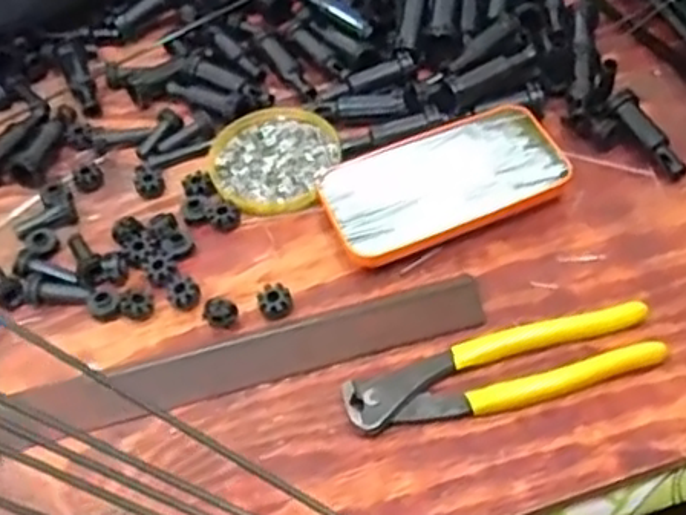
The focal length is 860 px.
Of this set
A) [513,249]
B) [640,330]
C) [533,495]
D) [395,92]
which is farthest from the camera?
[395,92]

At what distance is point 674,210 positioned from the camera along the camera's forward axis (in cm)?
50.9

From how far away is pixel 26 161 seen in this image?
564 millimetres

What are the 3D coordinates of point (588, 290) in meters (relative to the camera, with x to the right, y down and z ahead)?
(0.138, 0.018, 0.480)

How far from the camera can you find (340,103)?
0.581 meters

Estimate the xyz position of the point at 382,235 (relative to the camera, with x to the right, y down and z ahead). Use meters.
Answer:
(0.023, -0.013, 0.501)

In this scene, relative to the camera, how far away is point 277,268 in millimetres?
512

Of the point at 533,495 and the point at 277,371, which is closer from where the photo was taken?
the point at 533,495

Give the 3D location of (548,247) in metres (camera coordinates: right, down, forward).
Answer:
(0.121, -0.006, 0.503)

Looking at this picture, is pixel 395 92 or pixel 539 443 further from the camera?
pixel 395 92

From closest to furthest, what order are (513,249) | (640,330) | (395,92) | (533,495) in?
(533,495)
(640,330)
(513,249)
(395,92)

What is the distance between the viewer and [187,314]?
49.9 centimetres

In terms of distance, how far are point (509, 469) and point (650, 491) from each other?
79mm

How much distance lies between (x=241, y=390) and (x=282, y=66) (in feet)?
0.823

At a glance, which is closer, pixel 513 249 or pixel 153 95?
pixel 513 249

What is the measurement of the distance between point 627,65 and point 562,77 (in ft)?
0.232

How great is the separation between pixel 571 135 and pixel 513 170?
0.186 feet

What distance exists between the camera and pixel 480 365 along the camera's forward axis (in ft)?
1.504

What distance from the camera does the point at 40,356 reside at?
1.616ft

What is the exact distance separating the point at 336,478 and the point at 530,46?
316 mm

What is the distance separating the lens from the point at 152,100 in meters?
0.612

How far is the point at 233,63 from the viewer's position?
62.2cm

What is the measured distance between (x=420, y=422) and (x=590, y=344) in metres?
0.102
